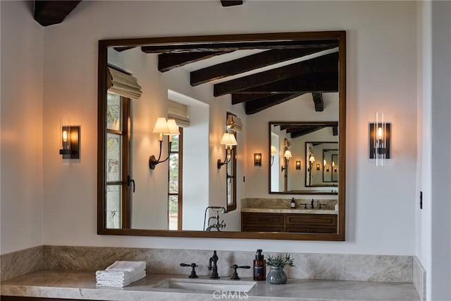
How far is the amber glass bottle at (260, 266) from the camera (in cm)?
317.0
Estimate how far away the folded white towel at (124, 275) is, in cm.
304.5
